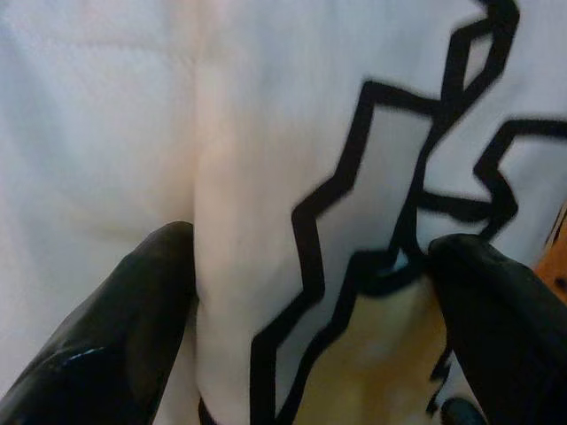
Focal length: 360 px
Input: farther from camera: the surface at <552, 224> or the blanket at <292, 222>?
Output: The surface at <552, 224>.
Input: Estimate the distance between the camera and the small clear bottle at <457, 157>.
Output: The camera can't see the small clear bottle from here.
